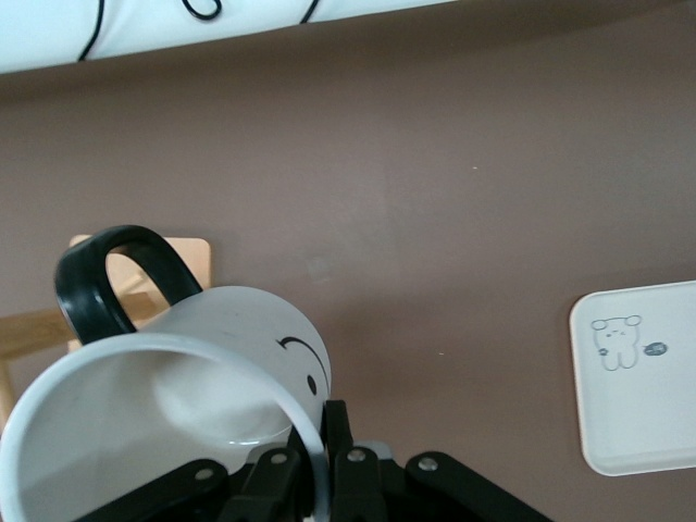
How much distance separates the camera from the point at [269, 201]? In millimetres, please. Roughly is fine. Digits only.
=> 490
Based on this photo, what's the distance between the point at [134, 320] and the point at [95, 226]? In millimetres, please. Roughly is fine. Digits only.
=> 131
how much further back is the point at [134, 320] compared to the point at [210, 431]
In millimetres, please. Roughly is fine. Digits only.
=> 256
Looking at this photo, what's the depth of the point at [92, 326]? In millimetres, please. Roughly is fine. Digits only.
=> 121
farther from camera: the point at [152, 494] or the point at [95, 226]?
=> point at [95, 226]
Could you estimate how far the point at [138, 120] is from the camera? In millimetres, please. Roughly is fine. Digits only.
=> 487
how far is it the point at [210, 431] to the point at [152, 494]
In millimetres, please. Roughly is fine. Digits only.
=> 93
